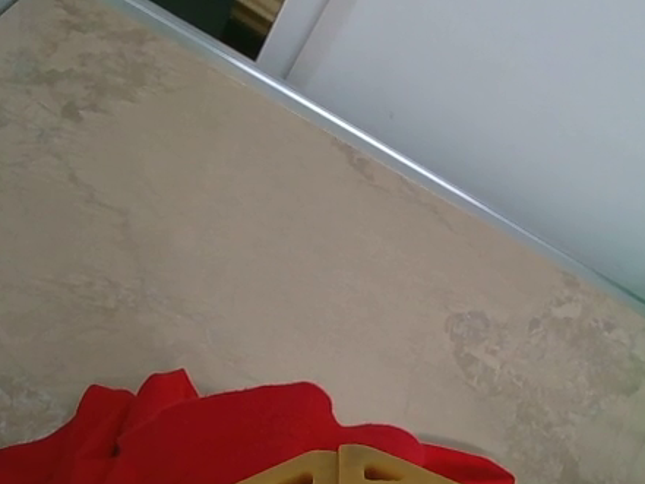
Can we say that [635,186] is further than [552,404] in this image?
Yes

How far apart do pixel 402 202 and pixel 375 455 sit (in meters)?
0.492

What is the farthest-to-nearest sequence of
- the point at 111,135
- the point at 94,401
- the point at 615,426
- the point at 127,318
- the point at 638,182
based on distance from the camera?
the point at 638,182 → the point at 615,426 → the point at 111,135 → the point at 127,318 → the point at 94,401

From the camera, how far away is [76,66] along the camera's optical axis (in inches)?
18.68

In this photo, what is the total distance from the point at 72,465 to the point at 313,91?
1.603 ft

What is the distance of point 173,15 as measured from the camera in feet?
1.890

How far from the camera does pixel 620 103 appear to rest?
0.576 meters

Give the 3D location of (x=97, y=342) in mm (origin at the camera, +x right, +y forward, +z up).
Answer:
(-145, 366, -65)

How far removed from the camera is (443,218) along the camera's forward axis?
58.2cm

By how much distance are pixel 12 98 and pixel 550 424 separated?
0.521 metres

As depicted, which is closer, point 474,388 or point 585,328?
point 474,388

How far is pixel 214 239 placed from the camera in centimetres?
44.7

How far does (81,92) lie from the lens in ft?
1.518

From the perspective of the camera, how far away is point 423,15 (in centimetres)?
57.0

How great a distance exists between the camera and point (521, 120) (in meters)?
0.622

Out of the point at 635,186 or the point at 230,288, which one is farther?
the point at 635,186

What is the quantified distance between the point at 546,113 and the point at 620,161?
104 mm

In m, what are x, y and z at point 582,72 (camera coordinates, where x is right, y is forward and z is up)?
(0.258, 0.565, 0.168)

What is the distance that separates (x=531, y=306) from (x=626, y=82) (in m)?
0.239

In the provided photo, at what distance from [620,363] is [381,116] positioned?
14.85 inches

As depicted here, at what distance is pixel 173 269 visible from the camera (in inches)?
16.44

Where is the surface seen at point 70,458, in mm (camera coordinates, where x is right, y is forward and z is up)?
(-135, 302, -116)

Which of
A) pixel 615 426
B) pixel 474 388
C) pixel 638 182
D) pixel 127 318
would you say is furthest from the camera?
pixel 638 182
